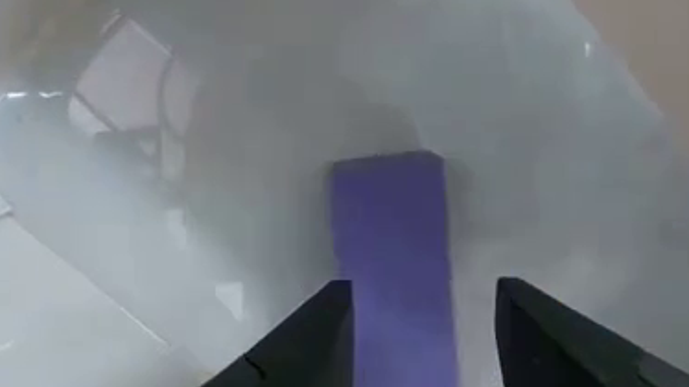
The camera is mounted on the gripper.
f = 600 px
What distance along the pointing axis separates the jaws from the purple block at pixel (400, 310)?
Roughly 2.2 cm.
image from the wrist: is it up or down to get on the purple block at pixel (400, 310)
Down.
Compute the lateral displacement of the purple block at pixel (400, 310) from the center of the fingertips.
0.5 cm left.
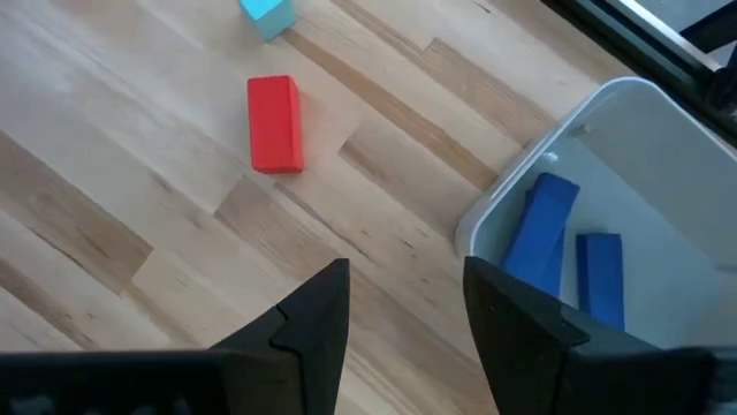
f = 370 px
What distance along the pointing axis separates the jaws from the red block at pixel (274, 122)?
Roughly 15.3 cm.
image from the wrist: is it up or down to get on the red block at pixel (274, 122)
Up.
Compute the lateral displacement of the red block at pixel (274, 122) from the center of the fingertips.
7.8 cm left.
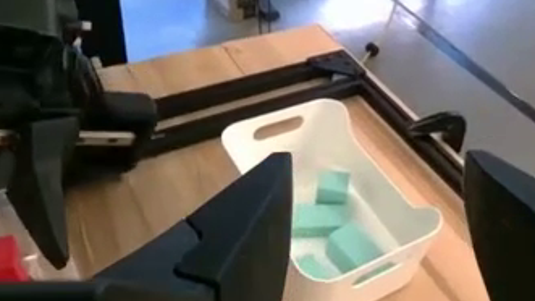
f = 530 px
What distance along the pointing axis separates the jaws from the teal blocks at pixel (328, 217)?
Roughly 34.7 cm.
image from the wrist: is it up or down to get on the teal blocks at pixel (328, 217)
Down.
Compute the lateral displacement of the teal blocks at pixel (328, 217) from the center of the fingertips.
1.8 cm left.
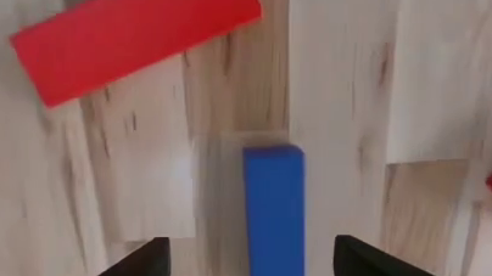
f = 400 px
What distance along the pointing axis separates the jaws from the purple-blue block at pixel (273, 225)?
Roughly 6.0 cm.
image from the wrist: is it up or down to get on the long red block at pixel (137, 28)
Up.
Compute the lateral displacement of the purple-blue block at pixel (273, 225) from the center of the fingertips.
1.3 cm right.
